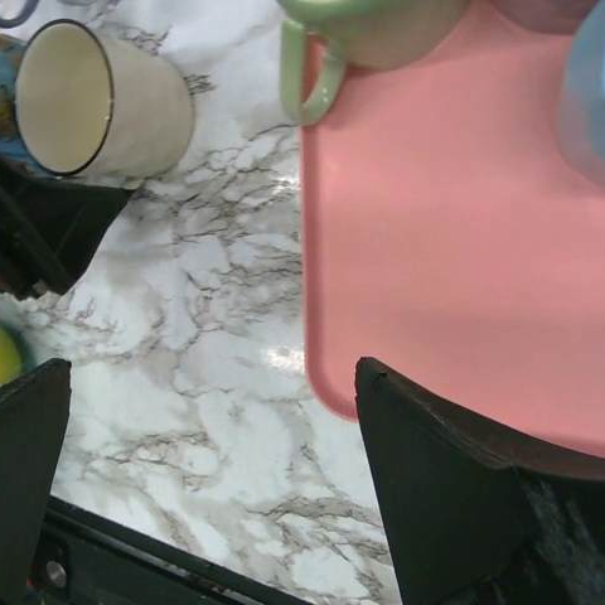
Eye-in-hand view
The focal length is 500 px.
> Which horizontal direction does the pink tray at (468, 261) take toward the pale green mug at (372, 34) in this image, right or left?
left
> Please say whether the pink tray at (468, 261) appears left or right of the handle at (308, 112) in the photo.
right
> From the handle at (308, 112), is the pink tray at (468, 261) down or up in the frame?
down
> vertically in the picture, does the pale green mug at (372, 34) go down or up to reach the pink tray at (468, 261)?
down
